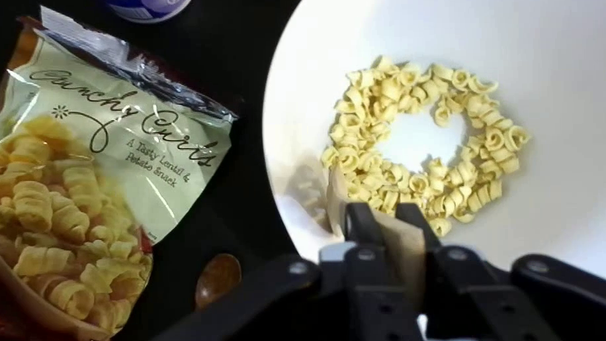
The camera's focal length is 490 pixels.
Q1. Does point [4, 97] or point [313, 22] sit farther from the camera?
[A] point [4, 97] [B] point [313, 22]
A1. [A] point [4, 97]

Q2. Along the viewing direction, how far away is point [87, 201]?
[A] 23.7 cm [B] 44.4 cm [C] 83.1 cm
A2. [B] 44.4 cm

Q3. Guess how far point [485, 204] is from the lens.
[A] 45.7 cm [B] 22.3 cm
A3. [A] 45.7 cm

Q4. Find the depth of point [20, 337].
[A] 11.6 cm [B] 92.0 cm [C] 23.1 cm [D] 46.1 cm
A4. [D] 46.1 cm

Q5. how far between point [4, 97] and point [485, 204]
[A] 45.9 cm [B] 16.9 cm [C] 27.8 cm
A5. [A] 45.9 cm

